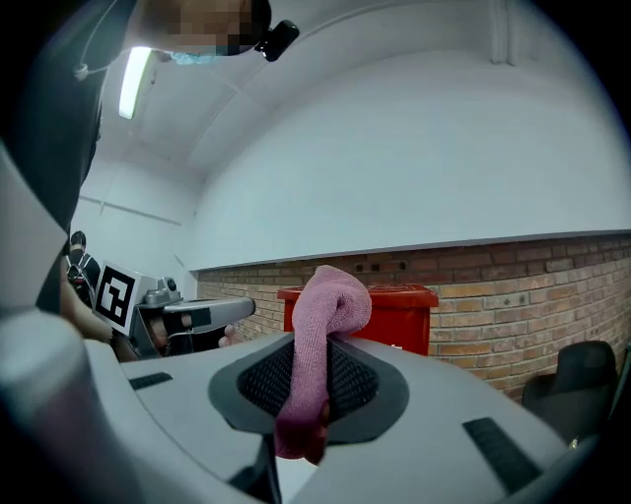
Could you estimate how far point <185, 240> is from the camera? [feet]
=> about 6.1 ft
Depth ordering question: point <264, 134> in front of point <287, 165> relative to the camera? Answer yes or no.
=> no
Give an estimate of the distance between point <198, 184> and point <316, 206>. [feet]
=> about 8.1 ft
From where this photo was taken, how far away is point <198, 184>? [feet]
=> about 6.4 ft
how far away is point <227, 207> from the camera in this shot
[feet]
=> about 4.2 ft
